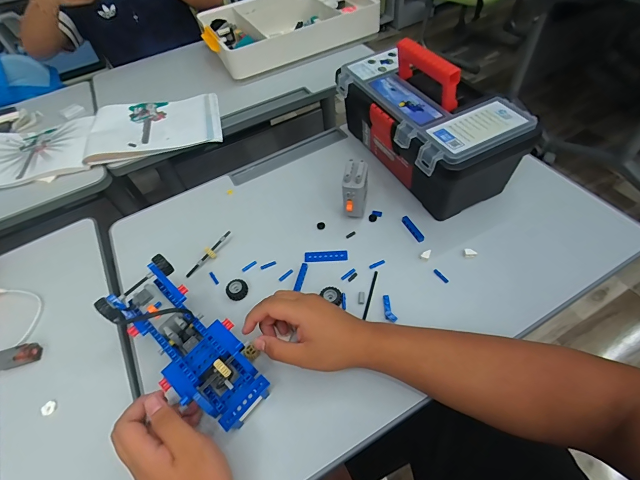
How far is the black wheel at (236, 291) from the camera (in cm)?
47.4
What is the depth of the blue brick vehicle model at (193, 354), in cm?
38.6
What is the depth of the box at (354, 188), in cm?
50.7
